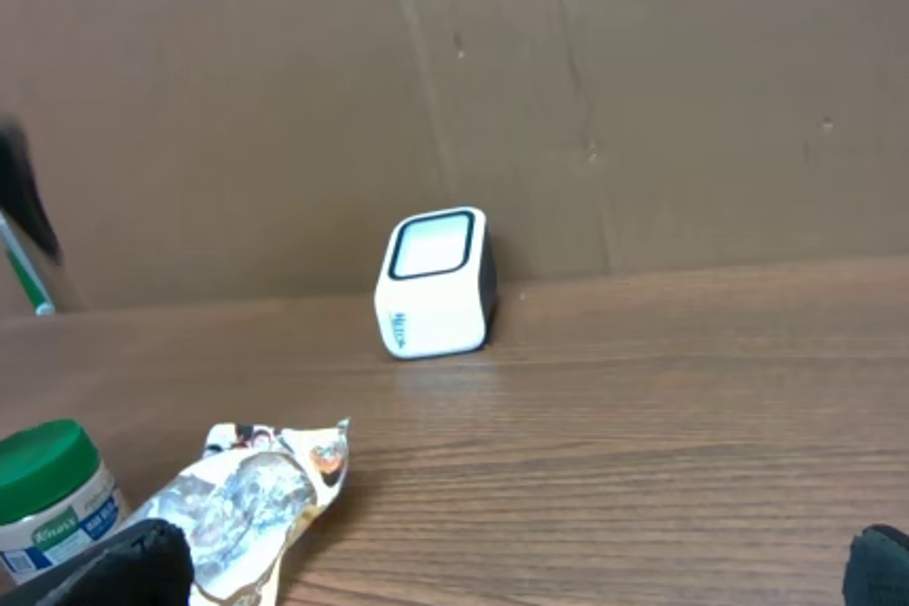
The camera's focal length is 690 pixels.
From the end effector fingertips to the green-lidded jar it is 38.4 centimetres.
